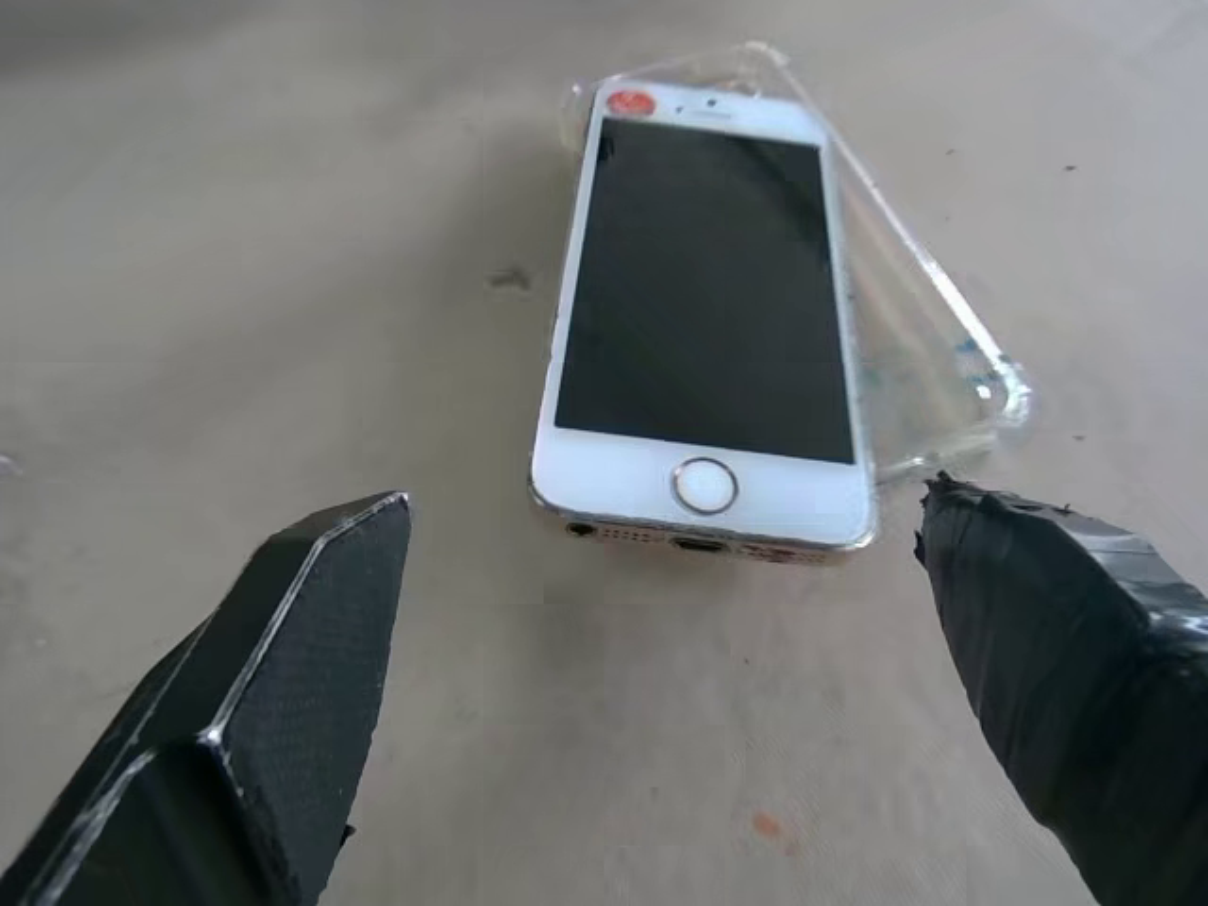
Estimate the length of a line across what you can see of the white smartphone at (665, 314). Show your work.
Physical span ~ 5.3 cm
Opposite edges: (559, 300), (853, 340)
Span in the image = sqrt((853 - 559)**2 + (340 - 300)**2) = 297 px
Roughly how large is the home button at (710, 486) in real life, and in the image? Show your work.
Physical span ~ 1.0 cm
Opposite edges: (672, 486), (737, 486)
Span in the image = 737 - 672 = 65 px
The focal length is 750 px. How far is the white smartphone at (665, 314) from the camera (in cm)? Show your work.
Distance = focal length * physical span / span in the image = 750 * 5.3 / 297 = 13.4 cm
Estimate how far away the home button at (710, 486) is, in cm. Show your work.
Distance = focal length * physical span / span in the image = 750 * 1.0 / 65 = 11.5 cm
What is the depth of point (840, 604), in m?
0.126
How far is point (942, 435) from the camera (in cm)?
14.1
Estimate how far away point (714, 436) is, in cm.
12.1
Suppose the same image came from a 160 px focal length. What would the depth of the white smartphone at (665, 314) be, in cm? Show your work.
Distance = focal length * physical span / span in the image = 160 * 5.3 / 297 = 2.9 cm
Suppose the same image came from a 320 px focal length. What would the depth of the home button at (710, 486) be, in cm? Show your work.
Distance = focal length * physical span / span in the image = 320 * 1.0 / 65 = 4.9 cm
